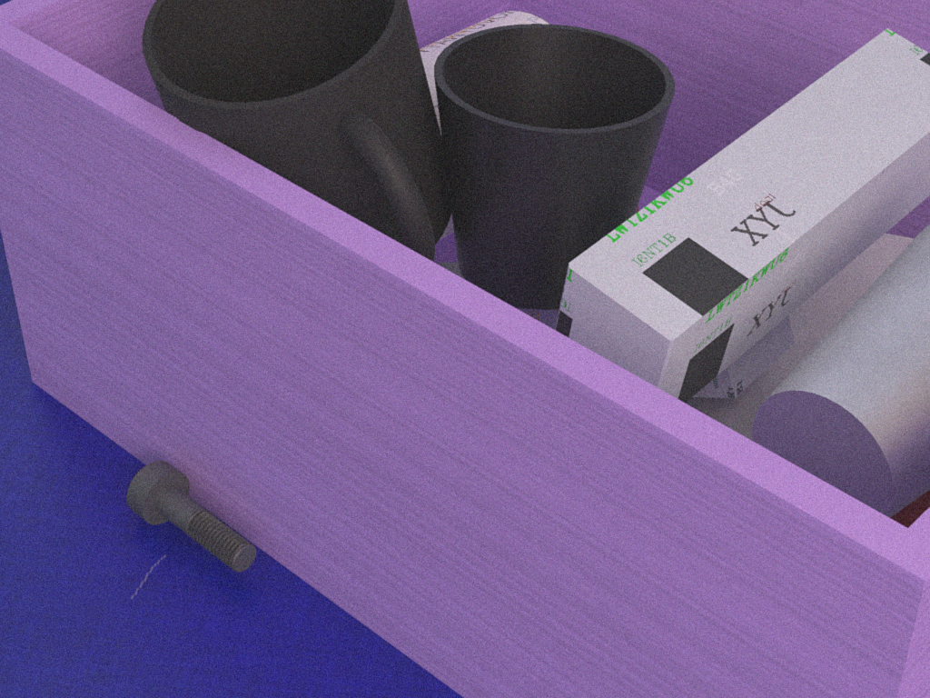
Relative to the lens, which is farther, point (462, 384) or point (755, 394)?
point (755, 394)

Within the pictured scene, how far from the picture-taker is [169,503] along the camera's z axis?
2.165ft

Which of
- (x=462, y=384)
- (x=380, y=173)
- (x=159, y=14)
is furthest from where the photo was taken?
(x=159, y=14)

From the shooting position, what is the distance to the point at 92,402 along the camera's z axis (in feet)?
2.318

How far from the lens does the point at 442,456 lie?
544 mm

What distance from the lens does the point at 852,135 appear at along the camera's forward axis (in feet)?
1.910

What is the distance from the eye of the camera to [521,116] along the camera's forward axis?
0.642 meters

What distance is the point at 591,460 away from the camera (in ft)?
1.611

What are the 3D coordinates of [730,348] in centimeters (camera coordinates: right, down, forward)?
(8.5, 0.0, 56.0)

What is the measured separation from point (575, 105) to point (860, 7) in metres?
0.147

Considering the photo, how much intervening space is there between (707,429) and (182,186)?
20.7 centimetres

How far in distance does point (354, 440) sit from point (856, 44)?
28.9 centimetres

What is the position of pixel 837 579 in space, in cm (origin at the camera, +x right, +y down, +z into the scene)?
(9.4, 5.8, 44.3)

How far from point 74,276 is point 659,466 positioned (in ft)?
0.932

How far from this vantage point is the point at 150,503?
0.662 meters

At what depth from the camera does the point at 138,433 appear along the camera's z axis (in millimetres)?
690

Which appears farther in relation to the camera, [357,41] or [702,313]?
[357,41]

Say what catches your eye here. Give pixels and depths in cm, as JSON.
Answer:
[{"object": "cup", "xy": [543, 173], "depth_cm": 57.5}, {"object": "mug", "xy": [320, 118], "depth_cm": 56.3}]
